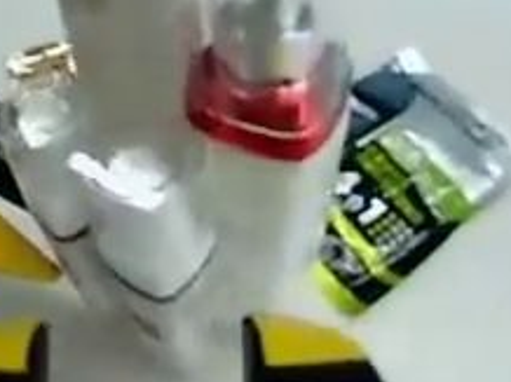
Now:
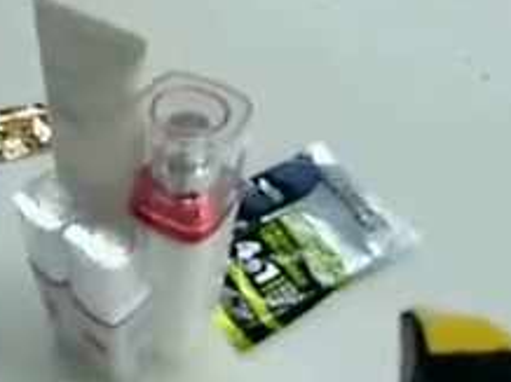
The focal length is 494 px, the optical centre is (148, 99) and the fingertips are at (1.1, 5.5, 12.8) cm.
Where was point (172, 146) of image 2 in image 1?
out of view
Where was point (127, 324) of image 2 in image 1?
[186, 293]
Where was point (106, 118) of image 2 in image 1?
out of view
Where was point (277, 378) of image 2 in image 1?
[396, 344]
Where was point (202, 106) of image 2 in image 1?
out of view
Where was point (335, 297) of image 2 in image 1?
[460, 234]
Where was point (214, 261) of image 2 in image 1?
[320, 189]
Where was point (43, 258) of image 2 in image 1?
[45, 205]
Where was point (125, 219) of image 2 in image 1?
[173, 132]
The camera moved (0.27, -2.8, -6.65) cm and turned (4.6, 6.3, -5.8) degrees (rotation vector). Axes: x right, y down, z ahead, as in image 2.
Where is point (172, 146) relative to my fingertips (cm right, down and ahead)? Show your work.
Match in image 1: out of view, so can't triangulate
Estimated depth ≈ 16.7 cm
Right of the camera = (x - centre x) * depth / focal length = (172 - 148) * 16.7 / 494 = 0.8 cm
Down from the camera = (y - centre y) * depth / focal length = (146 - 99) * 16.7 / 494 = 1.6 cm
Offset = (right, down, depth) - fingertips = (0.8, 1.6, 16.7) - (1.1, 5.5, 12.8) = (-0.3, -3.9, 3.9) cm
If I closed now, would that point be between the fingertips? no
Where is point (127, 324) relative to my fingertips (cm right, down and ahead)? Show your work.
Match in image 1: (186, 293)
Lens distortion: too large to triangulate
Estimated depth ≈ 20.0 cm
Right of the camera ≈ -0.9 cm
Down from the camera ≈ 9.9 cm
Offset = (right, down, depth) - fingertips = (-0.9, 9.9, 20.0) - (1.1, 5.5, 12.8) = (-2.0, 4.4, 7.2) cm
If I closed now, would that point be between the fingertips? no
